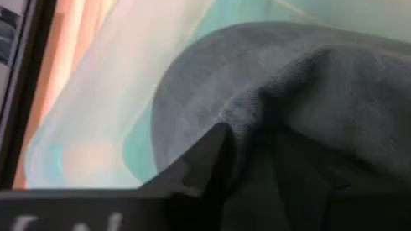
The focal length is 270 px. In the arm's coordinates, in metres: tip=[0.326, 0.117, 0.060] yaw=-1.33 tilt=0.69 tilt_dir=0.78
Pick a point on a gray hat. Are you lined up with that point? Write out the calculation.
Gray hat: at (334, 96)
Going straight down, the gripper lands at: (251, 137)
Offset right in the picture: about 0.032 m
Offset up in the picture: about 0.013 m
Picture right, in the arm's axes = (cos(yaw), sin(yaw)) = (cos(-1.33), sin(-1.33)) = (0.238, -0.971)
Picture up, in the arm's axes = (-sin(yaw), cos(yaw)) = (0.971, 0.238)
Move = offset right * picture right + offset up * picture up = 0.032 * (0.238, -0.971) + 0.013 * (0.971, 0.238) = (0.020, -0.028) m
New position = tip + move = (0.326, 0.117) + (0.020, -0.028) = (0.346, 0.089) m
Distance to move = sqrt(0.020^2 + (-0.028)^2) = 0.034 m
Lined up (within 0.02 m)? 0.034 >= 0.02, so no
